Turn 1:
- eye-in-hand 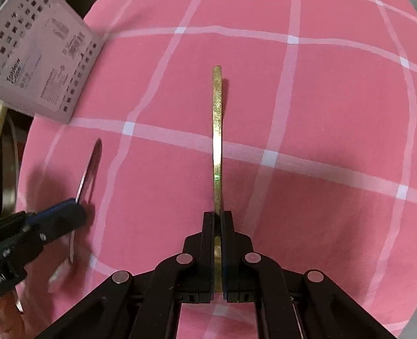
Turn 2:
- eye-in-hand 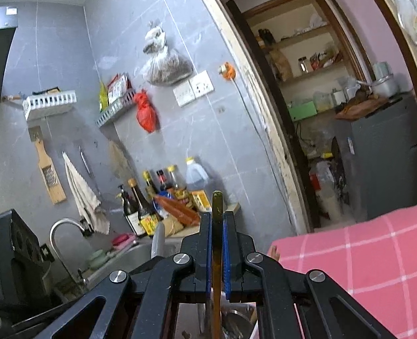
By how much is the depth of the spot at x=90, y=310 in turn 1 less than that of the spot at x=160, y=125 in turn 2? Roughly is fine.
86 cm
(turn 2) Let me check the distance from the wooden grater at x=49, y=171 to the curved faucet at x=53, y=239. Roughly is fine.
about 31 cm
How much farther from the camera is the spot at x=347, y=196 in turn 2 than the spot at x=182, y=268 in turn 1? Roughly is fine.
135 cm
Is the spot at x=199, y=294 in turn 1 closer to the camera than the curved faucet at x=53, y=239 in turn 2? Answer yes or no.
yes
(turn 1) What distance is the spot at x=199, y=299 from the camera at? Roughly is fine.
about 7 cm
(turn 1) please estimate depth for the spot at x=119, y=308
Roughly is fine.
about 5 cm
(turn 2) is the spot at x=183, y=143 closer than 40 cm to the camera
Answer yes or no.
no
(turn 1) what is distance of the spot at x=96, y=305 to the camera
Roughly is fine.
about 5 cm
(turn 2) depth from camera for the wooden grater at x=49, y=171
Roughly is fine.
about 68 cm
